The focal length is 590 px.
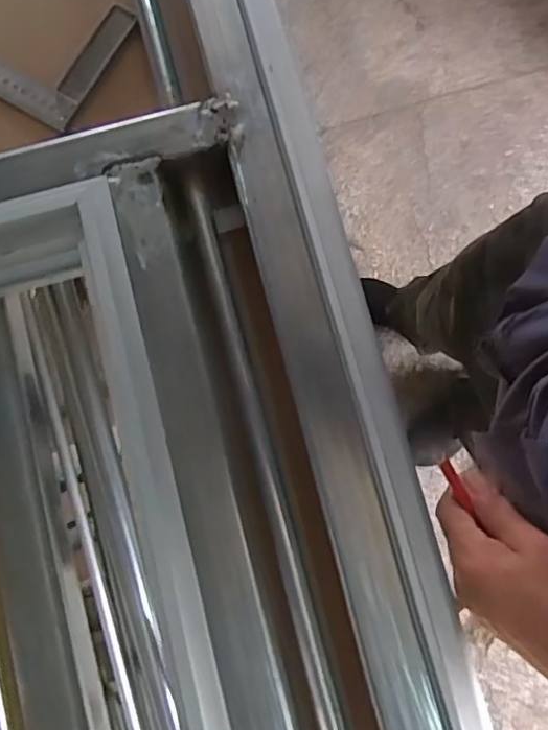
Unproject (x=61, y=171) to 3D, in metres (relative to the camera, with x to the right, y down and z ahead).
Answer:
(-0.153, -0.141, 0.409)

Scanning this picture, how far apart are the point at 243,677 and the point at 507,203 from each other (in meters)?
1.292

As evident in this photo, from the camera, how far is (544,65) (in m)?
1.386

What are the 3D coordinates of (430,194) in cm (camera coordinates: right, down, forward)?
(38.7, -42.6, 139.7)

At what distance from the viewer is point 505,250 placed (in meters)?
0.587

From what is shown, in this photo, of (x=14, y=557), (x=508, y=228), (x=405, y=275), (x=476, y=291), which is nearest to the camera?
(x=14, y=557)

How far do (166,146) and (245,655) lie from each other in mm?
349

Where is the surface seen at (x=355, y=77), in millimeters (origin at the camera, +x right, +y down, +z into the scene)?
(206, -732, 1398)

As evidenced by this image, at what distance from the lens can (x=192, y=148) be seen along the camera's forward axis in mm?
409

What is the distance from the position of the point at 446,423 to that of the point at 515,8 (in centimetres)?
106.5

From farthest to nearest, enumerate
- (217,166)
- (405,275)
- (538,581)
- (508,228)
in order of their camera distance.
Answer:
(405,275)
(508,228)
(217,166)
(538,581)

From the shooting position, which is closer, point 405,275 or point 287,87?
point 287,87

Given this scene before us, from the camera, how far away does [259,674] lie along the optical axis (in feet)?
1.337

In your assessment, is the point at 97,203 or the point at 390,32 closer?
the point at 97,203

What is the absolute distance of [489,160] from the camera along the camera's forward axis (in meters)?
1.384

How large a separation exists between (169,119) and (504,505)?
0.367 metres

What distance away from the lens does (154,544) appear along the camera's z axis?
41.8 centimetres

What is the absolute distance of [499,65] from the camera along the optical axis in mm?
1400

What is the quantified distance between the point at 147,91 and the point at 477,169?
3.730 ft

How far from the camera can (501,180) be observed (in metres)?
1.385

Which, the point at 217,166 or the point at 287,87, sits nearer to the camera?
the point at 287,87

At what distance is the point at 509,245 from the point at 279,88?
30.5 centimetres

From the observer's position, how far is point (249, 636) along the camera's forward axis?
41.2 cm
